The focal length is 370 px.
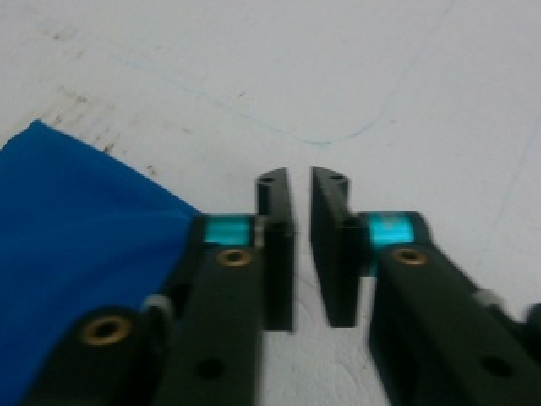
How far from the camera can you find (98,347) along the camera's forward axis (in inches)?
2.09

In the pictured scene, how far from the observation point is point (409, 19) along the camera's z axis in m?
0.24

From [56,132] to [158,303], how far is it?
7.05 inches

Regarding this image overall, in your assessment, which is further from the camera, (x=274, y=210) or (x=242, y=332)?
(x=274, y=210)

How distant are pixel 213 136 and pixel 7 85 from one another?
0.504 ft

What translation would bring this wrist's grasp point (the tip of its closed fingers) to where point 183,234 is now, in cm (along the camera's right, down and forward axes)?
(-4.4, 0.7, 4.9)

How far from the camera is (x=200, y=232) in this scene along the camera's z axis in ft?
0.28

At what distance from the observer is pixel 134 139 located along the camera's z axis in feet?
0.67

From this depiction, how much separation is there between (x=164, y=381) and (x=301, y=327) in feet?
0.36

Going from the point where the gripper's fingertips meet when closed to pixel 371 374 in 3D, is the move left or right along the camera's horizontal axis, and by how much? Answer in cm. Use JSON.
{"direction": "right", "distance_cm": 3.2}

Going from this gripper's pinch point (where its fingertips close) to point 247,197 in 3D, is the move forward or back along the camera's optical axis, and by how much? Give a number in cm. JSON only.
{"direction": "forward", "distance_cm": 6.8}

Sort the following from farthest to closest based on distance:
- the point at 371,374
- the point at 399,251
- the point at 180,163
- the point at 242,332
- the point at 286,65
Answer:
1. the point at 286,65
2. the point at 180,163
3. the point at 371,374
4. the point at 399,251
5. the point at 242,332

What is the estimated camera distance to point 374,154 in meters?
0.19

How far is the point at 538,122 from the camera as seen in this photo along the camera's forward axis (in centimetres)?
18.9

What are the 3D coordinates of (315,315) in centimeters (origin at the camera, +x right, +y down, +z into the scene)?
(1.8, 4.6, 15.1)

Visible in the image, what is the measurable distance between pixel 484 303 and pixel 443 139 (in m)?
0.14

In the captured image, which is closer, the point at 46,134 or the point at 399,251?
the point at 399,251

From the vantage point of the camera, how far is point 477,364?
0.162 ft

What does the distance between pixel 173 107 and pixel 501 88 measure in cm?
18.4

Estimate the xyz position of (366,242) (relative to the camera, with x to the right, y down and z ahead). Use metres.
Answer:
(0.022, 0.009, 0.085)

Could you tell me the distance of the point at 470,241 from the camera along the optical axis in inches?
6.35

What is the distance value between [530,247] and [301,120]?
0.12 meters

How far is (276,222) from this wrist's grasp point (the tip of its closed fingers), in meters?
0.03

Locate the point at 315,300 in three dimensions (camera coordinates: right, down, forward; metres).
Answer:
(0.019, 0.041, 0.154)

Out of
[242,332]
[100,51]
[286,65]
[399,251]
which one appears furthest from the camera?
[100,51]

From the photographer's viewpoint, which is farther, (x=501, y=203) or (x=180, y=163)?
(x=180, y=163)

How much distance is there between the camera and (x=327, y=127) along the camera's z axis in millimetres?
199
